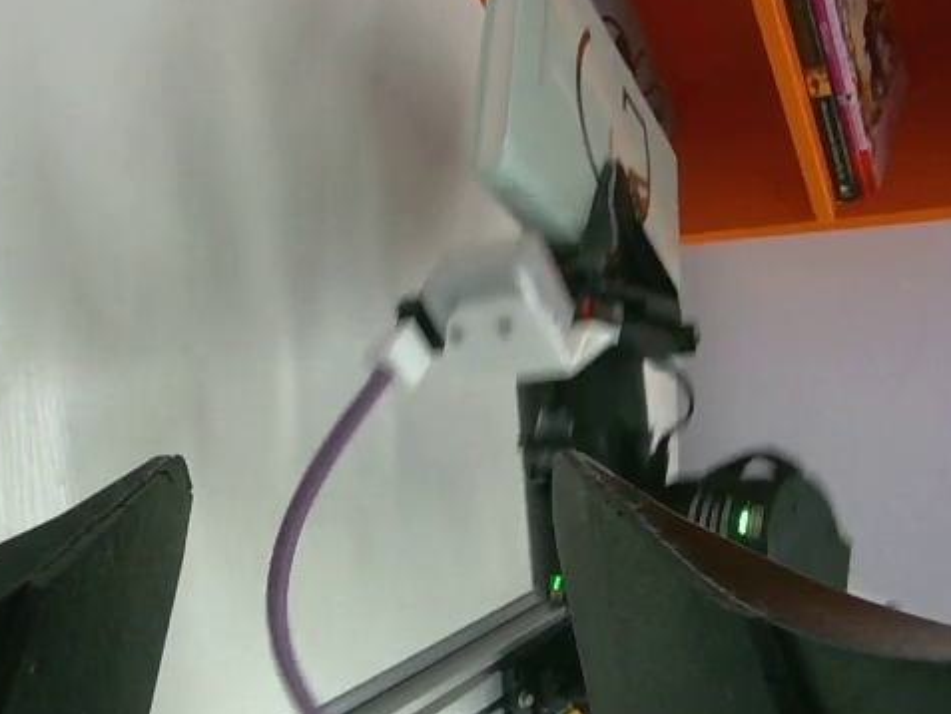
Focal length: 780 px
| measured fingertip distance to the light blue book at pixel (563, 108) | 258 mm |
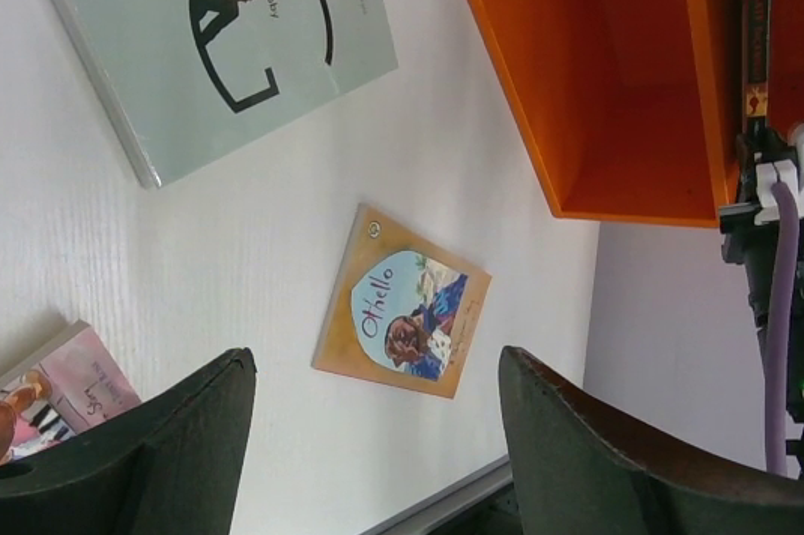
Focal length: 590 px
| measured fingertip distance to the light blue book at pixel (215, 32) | 255 mm |
